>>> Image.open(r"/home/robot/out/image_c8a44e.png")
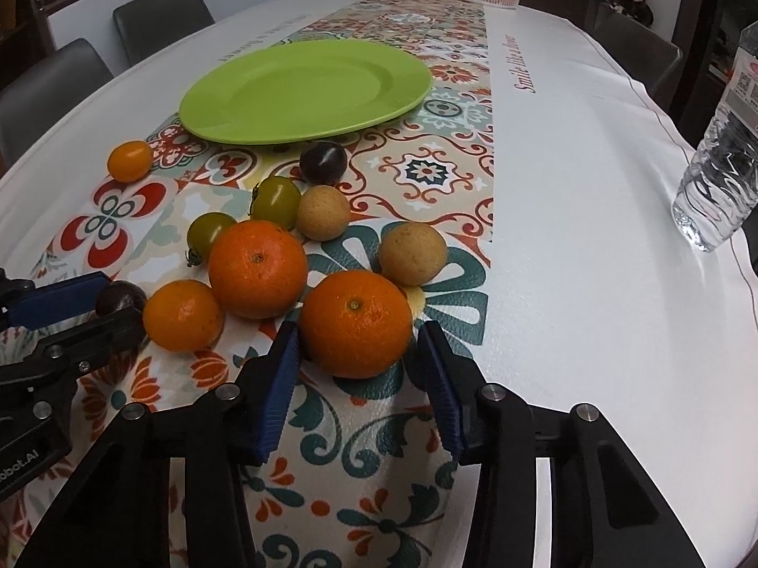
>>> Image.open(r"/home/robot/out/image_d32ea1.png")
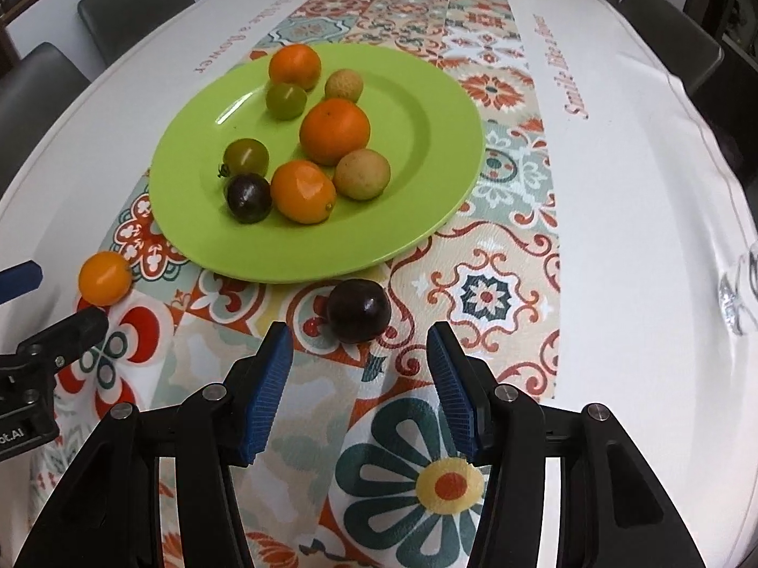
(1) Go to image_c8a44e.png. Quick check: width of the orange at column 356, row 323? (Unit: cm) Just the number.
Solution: 3.9
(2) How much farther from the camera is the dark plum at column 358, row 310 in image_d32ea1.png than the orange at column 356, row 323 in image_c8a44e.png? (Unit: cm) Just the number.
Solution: 3.2
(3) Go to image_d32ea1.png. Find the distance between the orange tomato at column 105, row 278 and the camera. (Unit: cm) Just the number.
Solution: 14.7
